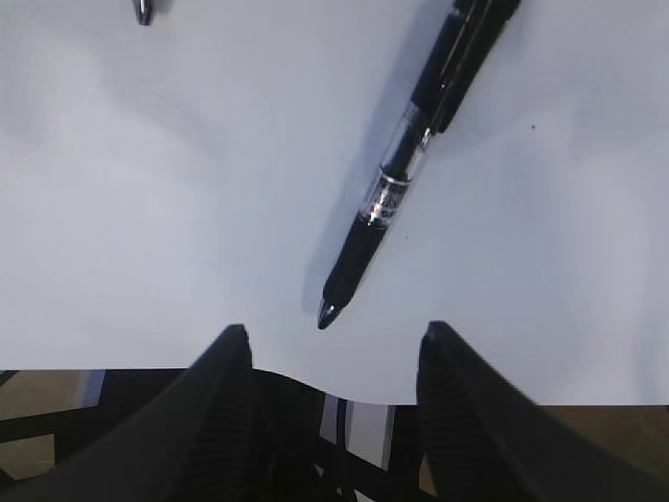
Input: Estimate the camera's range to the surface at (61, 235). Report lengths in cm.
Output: 19.7 cm
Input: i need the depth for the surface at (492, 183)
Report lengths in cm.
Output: 17.2 cm
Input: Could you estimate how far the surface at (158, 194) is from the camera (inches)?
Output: 7.2 in
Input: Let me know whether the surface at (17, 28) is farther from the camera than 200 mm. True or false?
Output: False
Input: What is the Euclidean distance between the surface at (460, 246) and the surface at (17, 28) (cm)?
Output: 15.9 cm
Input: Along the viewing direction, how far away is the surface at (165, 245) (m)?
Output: 0.196 m
